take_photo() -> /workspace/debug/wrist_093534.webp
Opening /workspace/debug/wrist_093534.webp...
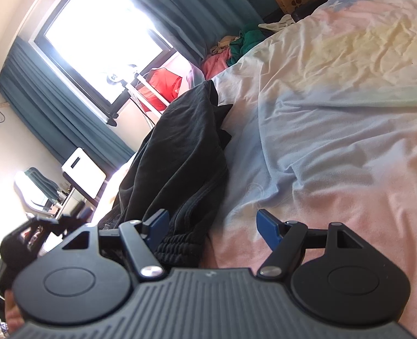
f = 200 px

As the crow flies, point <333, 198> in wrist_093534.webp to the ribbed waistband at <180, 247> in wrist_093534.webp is 190 mm.
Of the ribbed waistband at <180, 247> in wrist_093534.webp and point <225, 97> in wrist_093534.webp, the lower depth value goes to the ribbed waistband at <180, 247> in wrist_093534.webp.
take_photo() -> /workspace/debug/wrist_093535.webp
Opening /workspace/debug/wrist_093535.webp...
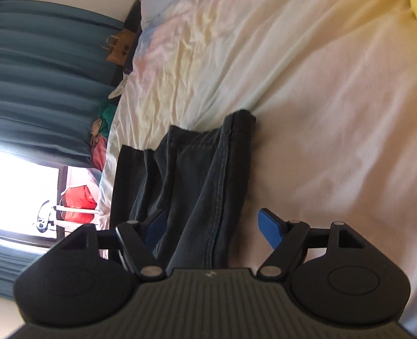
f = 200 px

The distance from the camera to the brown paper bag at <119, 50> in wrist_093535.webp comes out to 1353 mm.
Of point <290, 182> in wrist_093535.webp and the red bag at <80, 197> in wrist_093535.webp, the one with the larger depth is the red bag at <80, 197> in wrist_093535.webp.
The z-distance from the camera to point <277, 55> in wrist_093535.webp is 189 mm.
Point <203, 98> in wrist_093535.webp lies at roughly 319 mm from the camera.
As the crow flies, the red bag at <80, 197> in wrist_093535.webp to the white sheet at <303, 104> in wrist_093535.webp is 1645 mm.
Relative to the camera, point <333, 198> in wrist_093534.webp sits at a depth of 173 mm.
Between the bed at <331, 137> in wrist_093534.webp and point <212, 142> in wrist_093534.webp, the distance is 200 mm.
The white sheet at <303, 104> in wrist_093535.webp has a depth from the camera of 165 mm.
